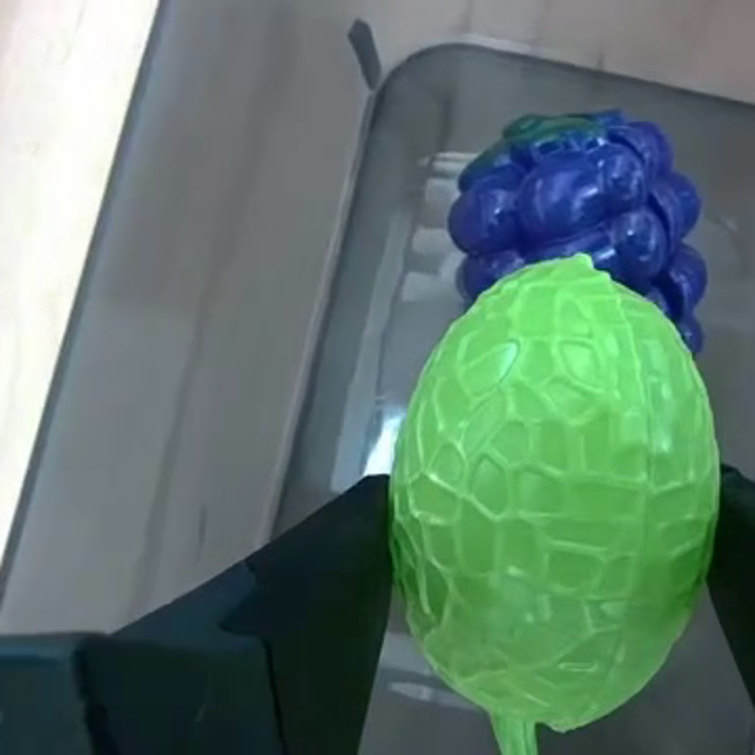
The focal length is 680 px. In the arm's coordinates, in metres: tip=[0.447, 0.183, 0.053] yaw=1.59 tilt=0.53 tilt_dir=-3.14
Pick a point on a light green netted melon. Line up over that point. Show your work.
Light green netted melon: at (552, 493)
Where the gripper would land: (543, 502)
Offset right in the image ≈ -0.002 m
Offset up in the image ≈ 0.001 m
Image right, in the arm's axes = (cos(yaw), sin(yaw)) = (cos(1.59), sin(1.59)) = (-0.019, 1.000)
Image up, in the arm's axes = (-sin(yaw), cos(yaw)) = (-1.000, -0.019)
Move = offset right × image right + offset up × image up = -0.002 × (-0.019, 1.000) + 0.001 × (-1.000, -0.019) = (-0.001, -0.002) m
New position = tip + move = (0.447, 0.183) + (-0.001, -0.002) = (0.446, 0.181) m
Length of the move = √((-0.001)² + (-0.002)²) = 0.002 m
Lined up before the move (within 0.02 m)? 0.002 < 0.02, so yes
